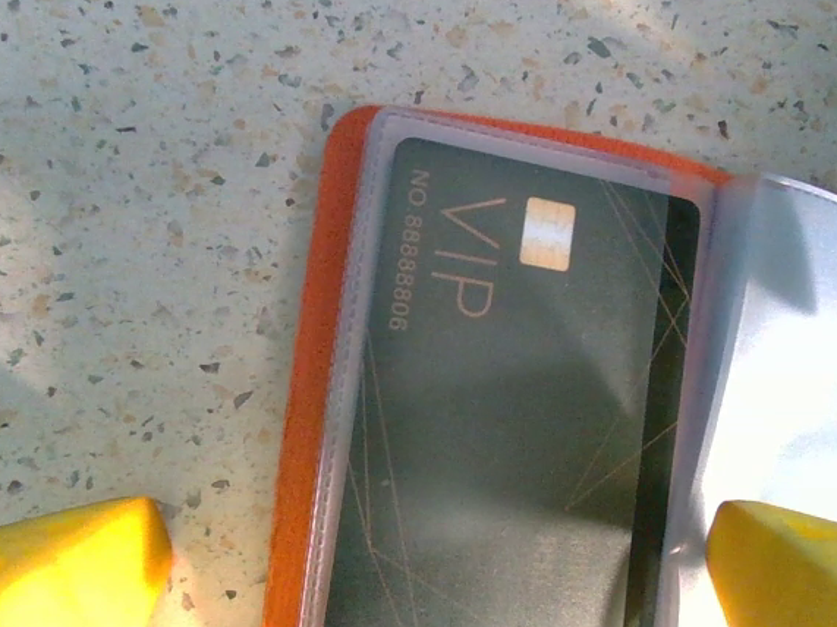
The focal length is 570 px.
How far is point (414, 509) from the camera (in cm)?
9.3
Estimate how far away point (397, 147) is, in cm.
9.7
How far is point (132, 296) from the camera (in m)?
0.097
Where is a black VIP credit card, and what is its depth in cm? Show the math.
Position in the image: (506, 498)
Opposite edges: (358, 404), (672, 449)
Span in the image = sqrt((672 - 358)^2 + (449 - 404)^2) = 317 px
Physical span ≈ 5.3 cm
Depth = focal length * physical span / span in the image = 570 * 5.3 / 317 = 9.5 cm
